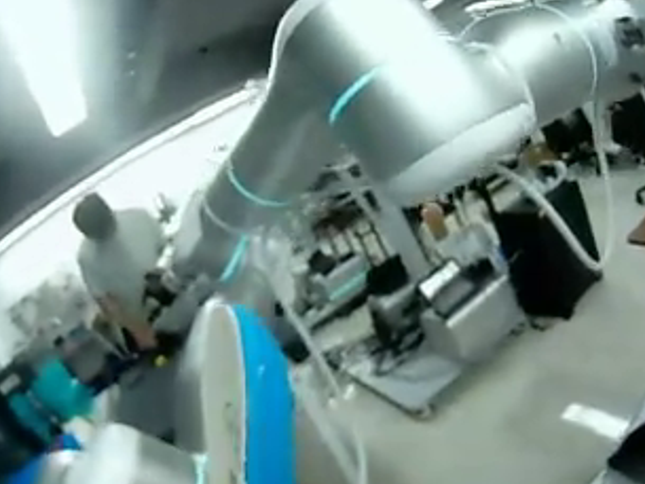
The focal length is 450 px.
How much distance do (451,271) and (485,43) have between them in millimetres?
1667

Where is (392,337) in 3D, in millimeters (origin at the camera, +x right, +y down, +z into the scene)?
(370, 485, 2287)

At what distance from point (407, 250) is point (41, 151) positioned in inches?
159.07

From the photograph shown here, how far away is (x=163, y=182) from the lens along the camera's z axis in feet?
15.666

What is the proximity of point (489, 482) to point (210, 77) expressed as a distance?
4678 millimetres

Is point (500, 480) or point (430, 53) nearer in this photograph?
point (430, 53)

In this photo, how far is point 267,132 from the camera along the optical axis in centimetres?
39.4

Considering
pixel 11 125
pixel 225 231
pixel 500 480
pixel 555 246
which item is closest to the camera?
pixel 225 231

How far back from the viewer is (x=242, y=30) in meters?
4.447

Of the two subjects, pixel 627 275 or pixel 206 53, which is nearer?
pixel 627 275

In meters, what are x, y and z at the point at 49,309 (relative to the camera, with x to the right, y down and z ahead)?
(-2.947, 0.611, 4.186)

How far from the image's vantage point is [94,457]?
300 mm

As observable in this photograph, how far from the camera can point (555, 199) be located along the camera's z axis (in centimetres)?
183.0

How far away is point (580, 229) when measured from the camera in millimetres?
1924

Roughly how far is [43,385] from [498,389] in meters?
1.948

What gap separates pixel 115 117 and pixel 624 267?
4688 mm

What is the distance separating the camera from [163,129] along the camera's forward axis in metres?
4.603

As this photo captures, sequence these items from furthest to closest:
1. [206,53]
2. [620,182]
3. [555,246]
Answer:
1. [206,53]
2. [620,182]
3. [555,246]

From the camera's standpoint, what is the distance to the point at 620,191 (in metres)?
2.824

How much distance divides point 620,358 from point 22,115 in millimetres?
4615

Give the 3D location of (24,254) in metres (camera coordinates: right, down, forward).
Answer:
(-3.210, -0.027, 4.124)

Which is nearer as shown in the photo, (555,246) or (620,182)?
(555,246)

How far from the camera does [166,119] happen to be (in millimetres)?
4561
